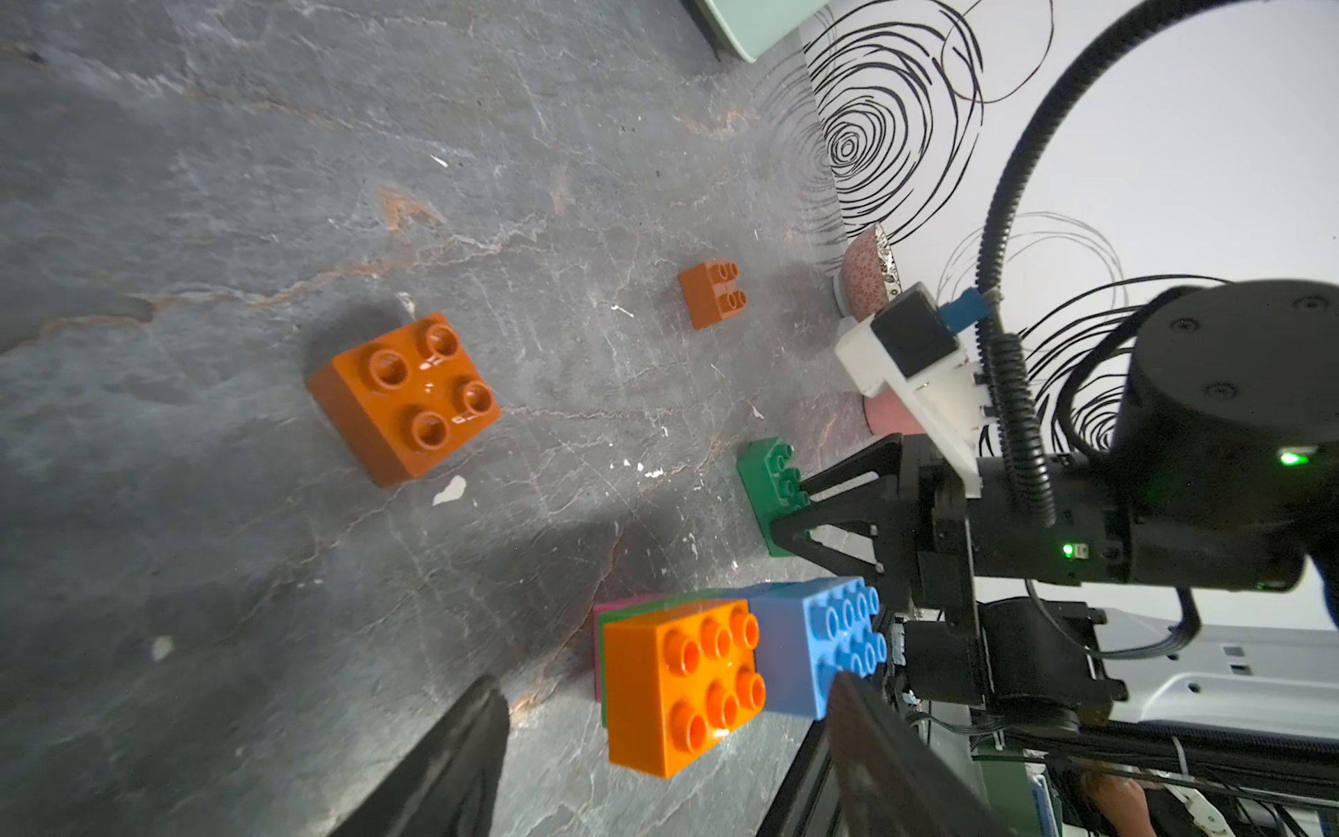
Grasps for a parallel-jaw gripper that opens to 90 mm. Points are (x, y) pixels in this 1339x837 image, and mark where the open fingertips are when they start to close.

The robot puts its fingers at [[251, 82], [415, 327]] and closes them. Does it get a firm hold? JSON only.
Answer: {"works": false, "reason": "finger_hits_object"}

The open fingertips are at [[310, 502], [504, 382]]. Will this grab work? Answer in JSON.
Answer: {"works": true}

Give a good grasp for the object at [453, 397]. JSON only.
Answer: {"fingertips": [[340, 306], [462, 487]]}

